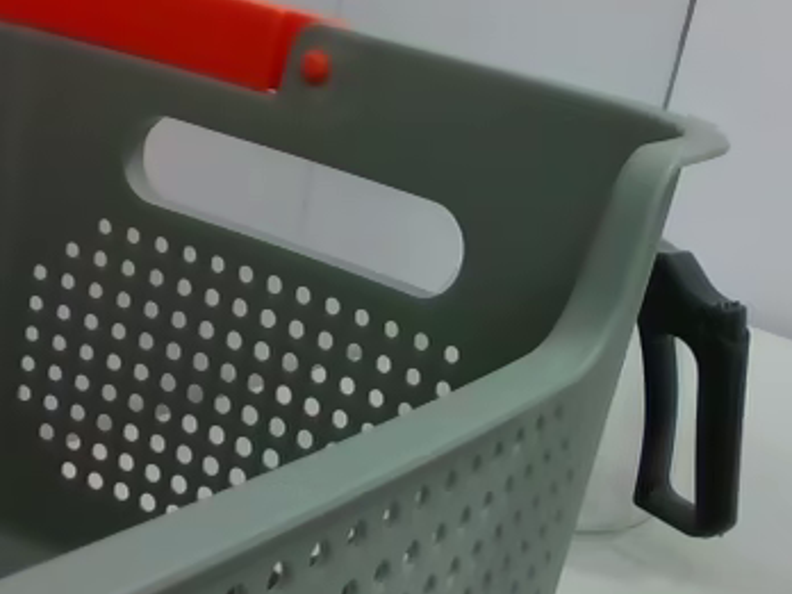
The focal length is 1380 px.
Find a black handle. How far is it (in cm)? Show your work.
Position in the image: (681, 308)
Opposite edges: (690, 533), (694, 260)
Size in pixels = √((694 − 690)² + (533 − 260)²) = 273 px
Actual size ≈ 10.4 cm
Distance = focal length × actual size / size in pixels = 1380 × 10.4 / 273 = 52.6 cm
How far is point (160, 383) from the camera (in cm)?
42.4
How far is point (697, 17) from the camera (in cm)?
89.2
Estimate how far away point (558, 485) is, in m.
0.299
